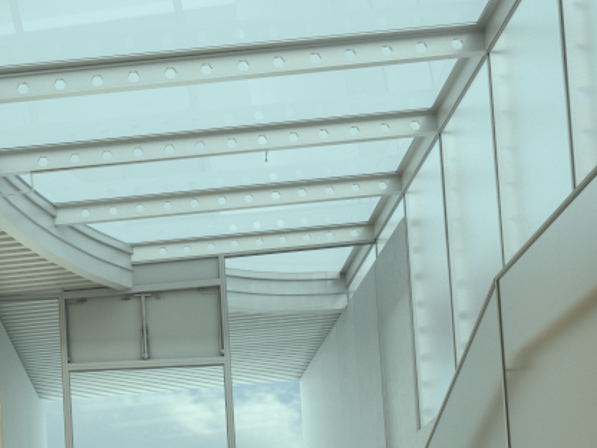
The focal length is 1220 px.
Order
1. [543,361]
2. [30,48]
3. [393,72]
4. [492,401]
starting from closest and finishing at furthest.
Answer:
1. [543,361]
2. [492,401]
3. [30,48]
4. [393,72]

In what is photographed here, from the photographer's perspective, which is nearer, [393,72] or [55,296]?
[393,72]

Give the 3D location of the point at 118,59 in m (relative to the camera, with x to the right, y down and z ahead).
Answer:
(-1.47, -1.28, 10.61)

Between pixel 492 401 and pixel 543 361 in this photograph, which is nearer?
pixel 543 361

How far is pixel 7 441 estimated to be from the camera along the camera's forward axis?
47.7 ft

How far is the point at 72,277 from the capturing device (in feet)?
48.6

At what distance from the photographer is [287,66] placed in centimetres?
1083

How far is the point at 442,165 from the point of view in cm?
1255

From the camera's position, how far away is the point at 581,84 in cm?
882

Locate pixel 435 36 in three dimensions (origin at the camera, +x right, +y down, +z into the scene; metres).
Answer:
(1.12, -1.46, 11.07)

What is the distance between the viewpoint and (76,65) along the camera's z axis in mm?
10587

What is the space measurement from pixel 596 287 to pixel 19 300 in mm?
11956

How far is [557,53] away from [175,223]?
21.5 feet

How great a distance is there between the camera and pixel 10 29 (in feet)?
32.4

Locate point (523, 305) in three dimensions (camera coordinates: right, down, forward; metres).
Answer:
(0.85, 0.31, 4.76)

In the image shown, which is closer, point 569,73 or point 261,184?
point 569,73

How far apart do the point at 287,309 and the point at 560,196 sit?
22.1 ft

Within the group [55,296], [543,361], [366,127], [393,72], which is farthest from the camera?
[55,296]

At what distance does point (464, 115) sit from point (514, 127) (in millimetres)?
1530

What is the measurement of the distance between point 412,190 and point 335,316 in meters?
2.34

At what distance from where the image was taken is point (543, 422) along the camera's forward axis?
14.7 feet

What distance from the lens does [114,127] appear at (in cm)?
1194

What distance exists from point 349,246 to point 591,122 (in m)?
7.40
